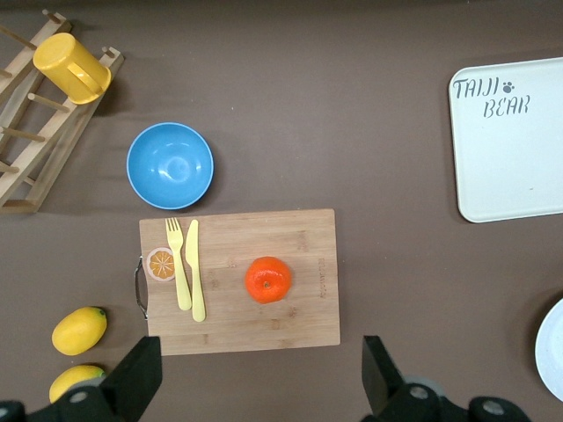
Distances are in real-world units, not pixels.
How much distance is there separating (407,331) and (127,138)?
1.929 feet

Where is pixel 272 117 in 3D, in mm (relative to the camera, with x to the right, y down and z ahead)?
(-20, -164, 575)

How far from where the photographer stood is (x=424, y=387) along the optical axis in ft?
0.35

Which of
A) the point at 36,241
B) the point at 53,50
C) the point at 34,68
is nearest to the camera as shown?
the point at 53,50

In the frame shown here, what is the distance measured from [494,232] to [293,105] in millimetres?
414

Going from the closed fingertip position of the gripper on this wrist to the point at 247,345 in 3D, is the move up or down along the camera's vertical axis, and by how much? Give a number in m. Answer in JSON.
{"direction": "down", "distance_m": 0.162}

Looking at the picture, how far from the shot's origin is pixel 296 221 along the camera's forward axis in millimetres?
574

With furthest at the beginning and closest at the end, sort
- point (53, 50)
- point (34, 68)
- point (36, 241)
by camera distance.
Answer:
point (36, 241) > point (34, 68) > point (53, 50)

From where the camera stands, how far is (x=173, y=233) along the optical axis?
565 millimetres

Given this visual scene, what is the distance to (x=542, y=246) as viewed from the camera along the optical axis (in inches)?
23.47

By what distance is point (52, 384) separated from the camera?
552mm

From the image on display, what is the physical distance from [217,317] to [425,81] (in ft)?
1.76

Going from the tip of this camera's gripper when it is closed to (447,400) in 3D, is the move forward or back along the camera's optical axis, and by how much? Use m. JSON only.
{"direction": "back", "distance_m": 0.059}

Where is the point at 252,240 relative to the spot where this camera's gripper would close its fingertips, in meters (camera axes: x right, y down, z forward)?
(-0.044, -0.019, 0.410)

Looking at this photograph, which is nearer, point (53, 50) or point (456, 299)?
point (53, 50)

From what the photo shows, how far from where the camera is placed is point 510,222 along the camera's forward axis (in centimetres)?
59.3

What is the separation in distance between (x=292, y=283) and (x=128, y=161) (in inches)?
12.87

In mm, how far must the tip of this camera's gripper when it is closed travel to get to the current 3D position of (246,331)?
444

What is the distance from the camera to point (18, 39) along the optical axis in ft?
1.55

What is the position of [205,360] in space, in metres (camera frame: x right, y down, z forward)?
(-0.138, 0.257, 0.595)

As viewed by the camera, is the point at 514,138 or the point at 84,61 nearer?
the point at 84,61

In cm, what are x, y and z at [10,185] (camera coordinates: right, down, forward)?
(-39.5, -4.1, 48.7)

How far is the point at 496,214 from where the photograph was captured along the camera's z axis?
588 millimetres

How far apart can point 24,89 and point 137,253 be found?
1.032 ft

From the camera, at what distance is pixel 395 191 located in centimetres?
58.6

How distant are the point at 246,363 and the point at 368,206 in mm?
347

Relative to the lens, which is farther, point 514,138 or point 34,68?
point 514,138
